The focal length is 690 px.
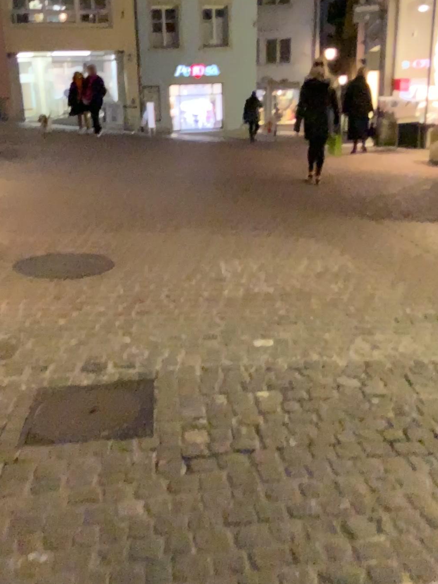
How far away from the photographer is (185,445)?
8.23ft

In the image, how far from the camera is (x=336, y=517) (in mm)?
2030

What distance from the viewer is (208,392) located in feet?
9.62

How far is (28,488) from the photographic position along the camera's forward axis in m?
2.28

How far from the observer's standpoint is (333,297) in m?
4.30

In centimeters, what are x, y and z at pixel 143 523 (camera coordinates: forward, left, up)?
(204, 23, -70)

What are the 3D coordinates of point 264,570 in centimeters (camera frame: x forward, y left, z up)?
(182, -12, -74)

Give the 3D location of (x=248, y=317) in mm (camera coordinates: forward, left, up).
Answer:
(3940, -166, -147)

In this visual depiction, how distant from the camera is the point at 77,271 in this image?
4861mm

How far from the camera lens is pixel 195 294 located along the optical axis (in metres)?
4.40

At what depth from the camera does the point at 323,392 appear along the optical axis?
2928 mm

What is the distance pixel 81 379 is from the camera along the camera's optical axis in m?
3.13

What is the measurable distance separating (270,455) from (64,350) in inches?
57.8
